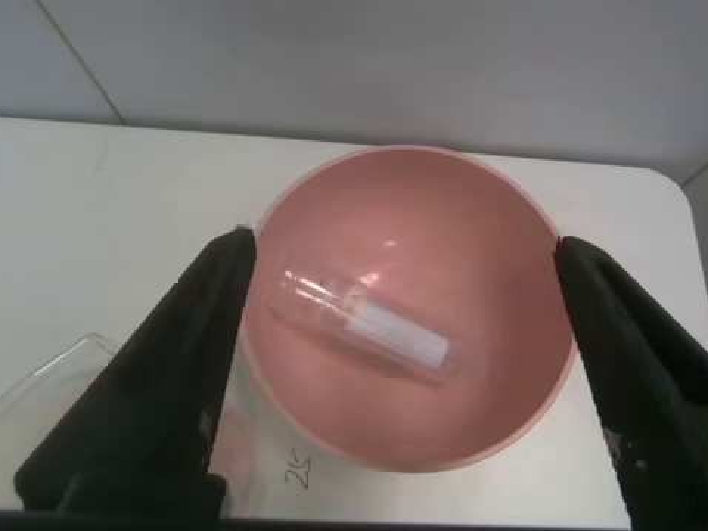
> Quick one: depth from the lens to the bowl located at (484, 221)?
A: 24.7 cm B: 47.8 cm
A
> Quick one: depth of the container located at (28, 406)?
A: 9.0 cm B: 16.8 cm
B
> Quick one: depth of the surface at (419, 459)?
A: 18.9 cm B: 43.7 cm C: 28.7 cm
A
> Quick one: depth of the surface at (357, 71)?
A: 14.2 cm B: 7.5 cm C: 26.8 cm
C
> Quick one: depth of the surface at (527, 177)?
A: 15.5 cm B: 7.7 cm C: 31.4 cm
C
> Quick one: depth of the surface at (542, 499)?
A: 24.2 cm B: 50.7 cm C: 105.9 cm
A
